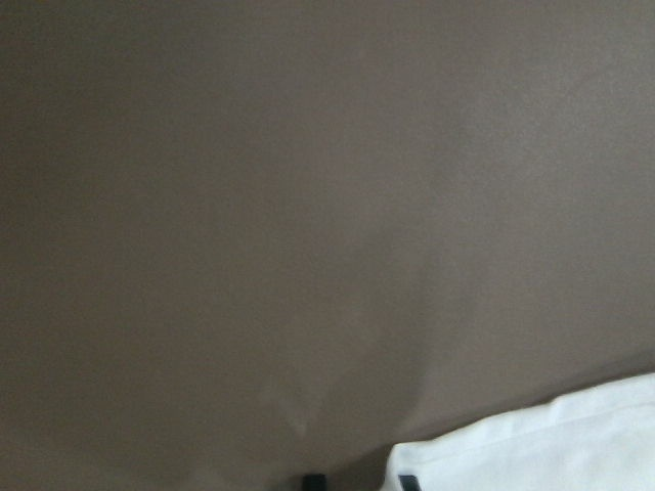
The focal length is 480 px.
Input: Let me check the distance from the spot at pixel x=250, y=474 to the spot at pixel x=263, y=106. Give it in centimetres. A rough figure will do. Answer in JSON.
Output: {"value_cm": 11}
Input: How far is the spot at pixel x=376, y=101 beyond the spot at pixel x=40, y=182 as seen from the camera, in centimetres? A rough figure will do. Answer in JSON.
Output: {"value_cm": 2}
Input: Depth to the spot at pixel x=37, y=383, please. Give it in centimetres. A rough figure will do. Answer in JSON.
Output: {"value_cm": 13}
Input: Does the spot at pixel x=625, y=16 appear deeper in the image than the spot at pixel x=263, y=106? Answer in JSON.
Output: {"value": true}
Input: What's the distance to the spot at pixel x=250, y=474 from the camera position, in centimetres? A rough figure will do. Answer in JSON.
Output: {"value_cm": 15}
